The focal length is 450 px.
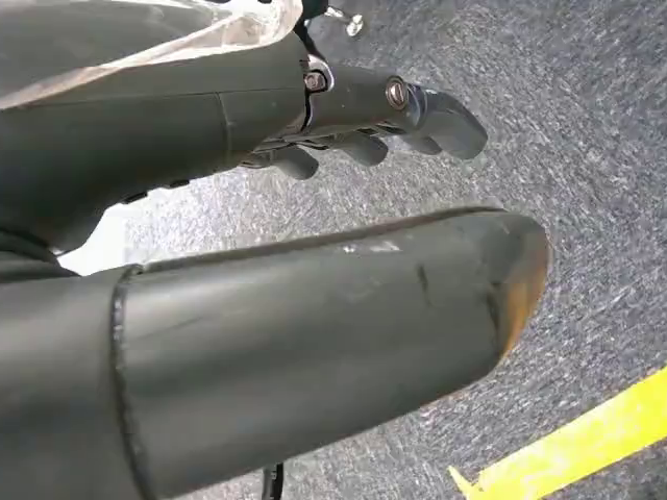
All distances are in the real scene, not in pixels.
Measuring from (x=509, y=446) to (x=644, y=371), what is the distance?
199mm

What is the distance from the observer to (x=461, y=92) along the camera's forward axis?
780mm

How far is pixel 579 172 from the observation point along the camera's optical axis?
0.59 m

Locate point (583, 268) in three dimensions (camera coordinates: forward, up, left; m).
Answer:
(0.561, -0.024, -0.329)

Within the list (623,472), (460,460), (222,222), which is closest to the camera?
(623,472)

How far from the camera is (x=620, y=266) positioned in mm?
529

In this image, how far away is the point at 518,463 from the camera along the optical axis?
565mm

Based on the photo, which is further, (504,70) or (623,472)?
(504,70)

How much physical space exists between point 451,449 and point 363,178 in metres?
0.53

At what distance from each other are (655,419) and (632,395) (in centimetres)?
3.2

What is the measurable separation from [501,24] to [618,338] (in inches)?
21.62

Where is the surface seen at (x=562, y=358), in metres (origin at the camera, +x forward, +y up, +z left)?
(0.555, -0.142, -0.298)

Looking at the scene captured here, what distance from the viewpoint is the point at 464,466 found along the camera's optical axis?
2.029 ft

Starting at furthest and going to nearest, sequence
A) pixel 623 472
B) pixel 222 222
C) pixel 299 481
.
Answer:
pixel 222 222
pixel 299 481
pixel 623 472

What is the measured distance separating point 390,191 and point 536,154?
28.8cm

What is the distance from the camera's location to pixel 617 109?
1.867 ft

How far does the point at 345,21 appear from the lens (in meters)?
1.10

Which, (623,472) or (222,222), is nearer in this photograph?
(623,472)

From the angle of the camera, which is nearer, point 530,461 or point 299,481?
point 530,461

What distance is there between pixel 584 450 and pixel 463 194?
41.0cm

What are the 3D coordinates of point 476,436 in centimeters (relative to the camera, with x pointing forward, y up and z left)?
(61.6, -26.6, -20.4)

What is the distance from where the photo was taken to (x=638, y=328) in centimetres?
49.9

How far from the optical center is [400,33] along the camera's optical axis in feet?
3.07
